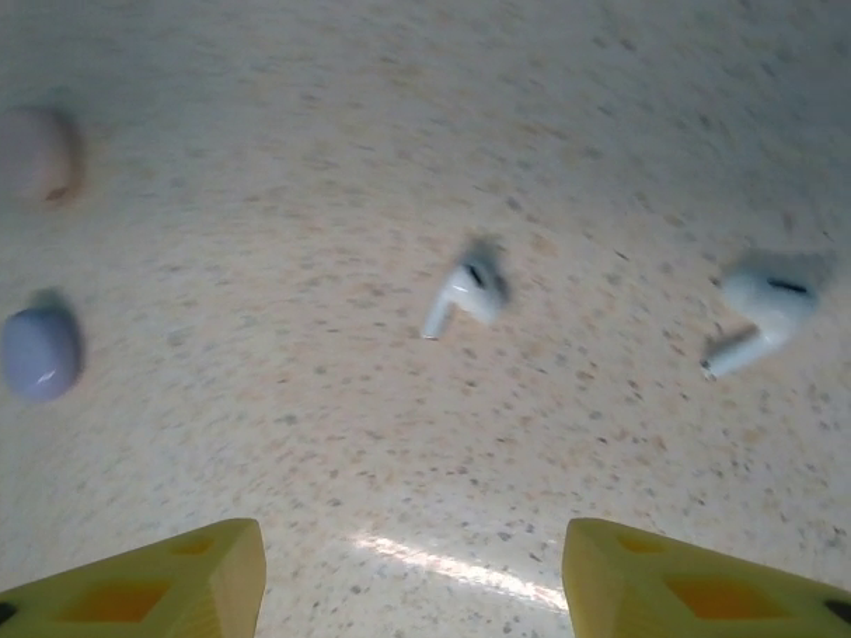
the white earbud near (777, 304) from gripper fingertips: 11 cm
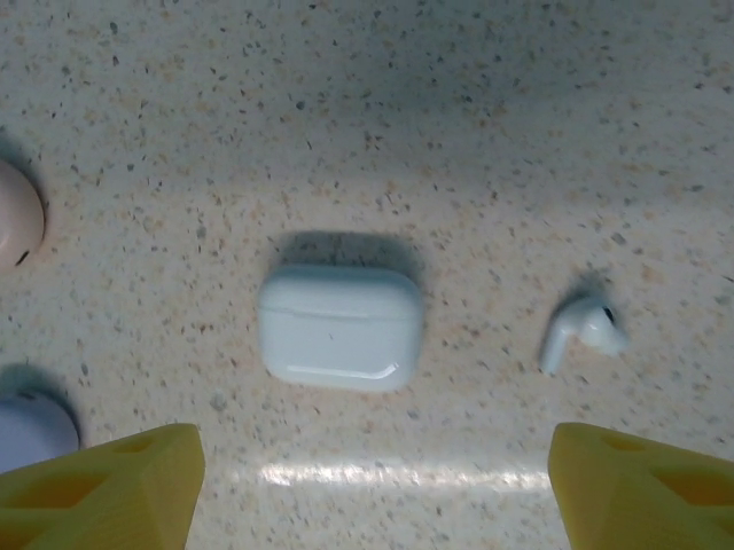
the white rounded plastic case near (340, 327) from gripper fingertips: 6 cm
